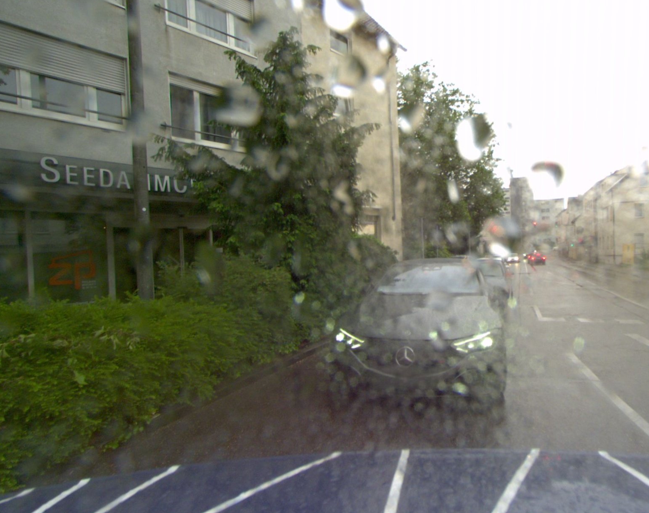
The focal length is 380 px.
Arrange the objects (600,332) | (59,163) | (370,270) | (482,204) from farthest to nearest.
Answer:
(482,204) → (370,270) → (59,163) → (600,332)

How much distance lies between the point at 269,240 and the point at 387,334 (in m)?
3.41

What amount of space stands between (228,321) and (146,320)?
0.94 metres

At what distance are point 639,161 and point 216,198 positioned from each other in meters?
49.5

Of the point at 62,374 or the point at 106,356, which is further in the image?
the point at 106,356

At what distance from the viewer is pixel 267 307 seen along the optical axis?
5780 mm

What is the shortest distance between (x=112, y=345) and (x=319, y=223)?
389 centimetres

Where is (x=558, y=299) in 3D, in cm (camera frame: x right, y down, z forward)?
(828, 155, 1214)

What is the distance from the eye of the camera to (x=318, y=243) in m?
7.49

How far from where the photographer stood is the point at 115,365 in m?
3.77

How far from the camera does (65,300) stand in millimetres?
11018

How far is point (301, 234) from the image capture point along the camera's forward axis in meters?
6.87

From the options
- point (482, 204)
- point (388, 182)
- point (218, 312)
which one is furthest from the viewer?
point (482, 204)

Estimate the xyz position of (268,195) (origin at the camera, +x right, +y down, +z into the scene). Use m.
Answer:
(-0.90, -1.11, 7.35)

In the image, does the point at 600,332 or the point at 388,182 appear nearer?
the point at 600,332

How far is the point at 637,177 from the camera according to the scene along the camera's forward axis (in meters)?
30.8

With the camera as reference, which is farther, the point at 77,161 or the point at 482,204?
the point at 482,204

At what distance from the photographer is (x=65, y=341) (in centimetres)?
405

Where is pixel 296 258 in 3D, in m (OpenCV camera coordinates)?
(-0.39, 0.04, 6.95)

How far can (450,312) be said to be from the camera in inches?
168

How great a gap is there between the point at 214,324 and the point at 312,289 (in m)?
2.11

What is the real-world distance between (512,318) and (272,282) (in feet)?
21.3

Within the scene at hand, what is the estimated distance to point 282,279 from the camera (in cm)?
631
